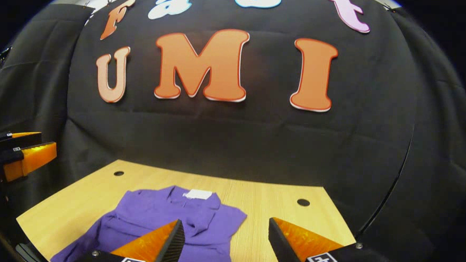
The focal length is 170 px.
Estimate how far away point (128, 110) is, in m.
0.688
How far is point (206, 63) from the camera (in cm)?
52.5
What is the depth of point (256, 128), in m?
0.618
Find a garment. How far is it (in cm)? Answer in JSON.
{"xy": [206, 243], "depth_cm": 36.1}
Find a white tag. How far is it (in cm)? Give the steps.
Position in the image: (199, 194)
Endpoints: (184, 193), (211, 195)
Size in the image = sqrt((211 - 184)**2 + (195 - 193)**2) = 27 px
Physical size ~ 10.1 cm
Distance = focal length * physical size / size in the image = 170 * 10.1 / 27 = 63.6 cm
